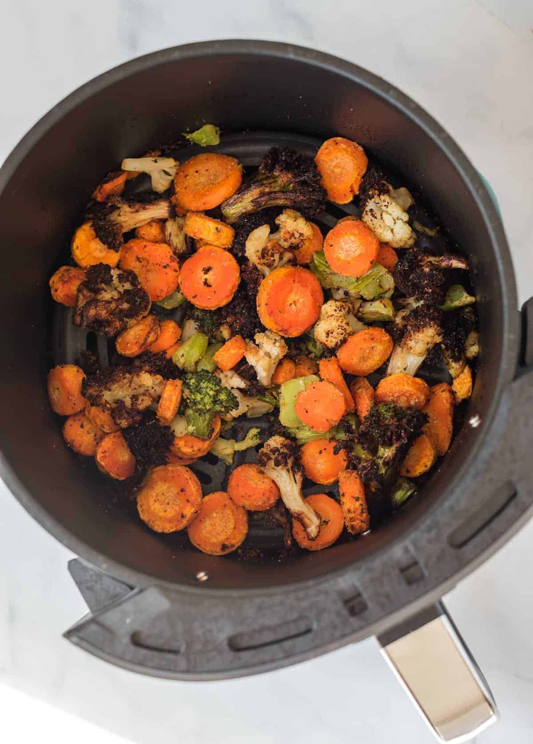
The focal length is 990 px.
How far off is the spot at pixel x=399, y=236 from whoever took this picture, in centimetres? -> 46.7 centimetres
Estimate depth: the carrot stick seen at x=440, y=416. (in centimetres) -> 46.3 centimetres
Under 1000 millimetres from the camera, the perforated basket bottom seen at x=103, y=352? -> Yes
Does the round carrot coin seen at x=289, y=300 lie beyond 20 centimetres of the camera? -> Yes
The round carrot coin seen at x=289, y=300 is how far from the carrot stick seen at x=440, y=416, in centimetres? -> 8.9 centimetres
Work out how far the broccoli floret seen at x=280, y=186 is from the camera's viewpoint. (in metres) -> 0.470 metres
